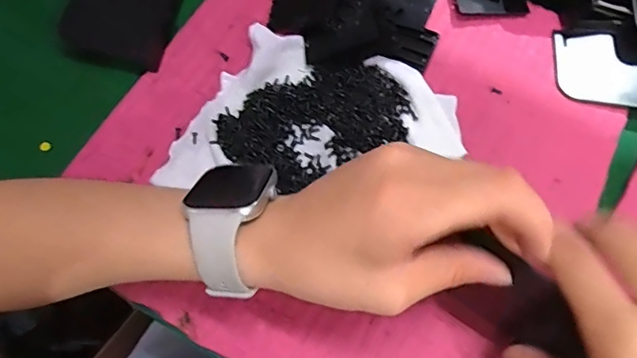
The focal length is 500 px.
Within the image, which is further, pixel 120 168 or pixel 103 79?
pixel 103 79

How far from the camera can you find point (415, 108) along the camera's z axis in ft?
1.126

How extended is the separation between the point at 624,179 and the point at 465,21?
0.156m

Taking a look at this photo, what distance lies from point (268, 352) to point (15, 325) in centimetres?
76.1

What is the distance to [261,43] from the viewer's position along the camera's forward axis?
0.347m

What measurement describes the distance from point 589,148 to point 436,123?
10.7 centimetres

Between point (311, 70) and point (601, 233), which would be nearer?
point (601, 233)

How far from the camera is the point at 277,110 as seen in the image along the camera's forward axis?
1.106ft

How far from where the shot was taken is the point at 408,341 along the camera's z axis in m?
0.303

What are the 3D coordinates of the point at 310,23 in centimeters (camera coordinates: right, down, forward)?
(-0.6, -11.6, 36.0)

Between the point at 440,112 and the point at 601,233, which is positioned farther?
the point at 440,112

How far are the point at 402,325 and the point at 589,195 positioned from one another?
15.2 centimetres

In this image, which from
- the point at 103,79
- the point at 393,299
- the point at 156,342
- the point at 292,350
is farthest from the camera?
the point at 156,342

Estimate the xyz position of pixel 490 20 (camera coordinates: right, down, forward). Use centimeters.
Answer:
(13.1, -12.2, 36.9)

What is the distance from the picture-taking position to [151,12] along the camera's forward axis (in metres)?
0.368

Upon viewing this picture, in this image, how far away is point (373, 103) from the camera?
339 millimetres

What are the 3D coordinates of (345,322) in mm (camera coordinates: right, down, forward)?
(16, 84, 307)

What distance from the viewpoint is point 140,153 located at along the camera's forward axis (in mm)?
334

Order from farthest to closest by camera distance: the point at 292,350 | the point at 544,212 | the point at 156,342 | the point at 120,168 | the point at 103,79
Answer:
the point at 156,342 → the point at 103,79 → the point at 120,168 → the point at 292,350 → the point at 544,212

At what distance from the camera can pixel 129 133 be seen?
33.5 cm

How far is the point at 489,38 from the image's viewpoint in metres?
0.366

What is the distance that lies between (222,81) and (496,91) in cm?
19.5

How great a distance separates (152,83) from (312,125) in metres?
0.118
